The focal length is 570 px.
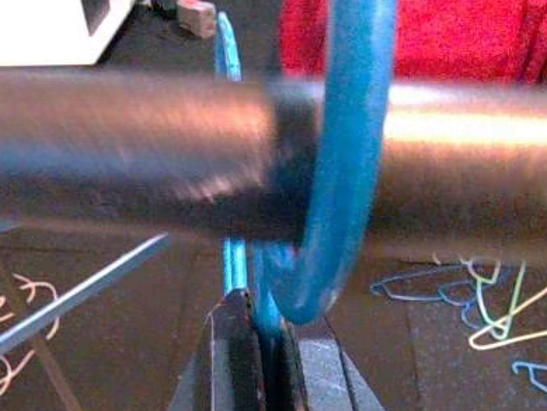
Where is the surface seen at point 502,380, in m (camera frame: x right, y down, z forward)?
(0.420, 0.324, 1.064)

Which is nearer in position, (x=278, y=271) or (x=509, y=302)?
(x=278, y=271)

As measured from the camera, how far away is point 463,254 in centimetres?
6.9

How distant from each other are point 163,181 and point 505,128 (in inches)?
1.50

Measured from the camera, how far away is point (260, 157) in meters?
0.059

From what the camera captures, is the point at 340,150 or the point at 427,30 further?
the point at 427,30

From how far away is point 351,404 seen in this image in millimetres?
74

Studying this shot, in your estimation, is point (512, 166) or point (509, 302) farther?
point (509, 302)

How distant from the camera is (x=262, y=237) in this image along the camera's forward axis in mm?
63

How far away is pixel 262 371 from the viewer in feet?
0.270

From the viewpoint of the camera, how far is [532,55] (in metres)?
1.134

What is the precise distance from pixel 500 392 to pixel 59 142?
1131 millimetres

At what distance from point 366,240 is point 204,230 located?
18 millimetres

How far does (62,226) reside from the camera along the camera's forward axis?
6.6 cm

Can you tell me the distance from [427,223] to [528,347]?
1186 millimetres

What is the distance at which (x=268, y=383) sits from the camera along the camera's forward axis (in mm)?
82

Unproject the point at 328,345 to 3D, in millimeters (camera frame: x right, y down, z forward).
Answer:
(8, 21, 82)
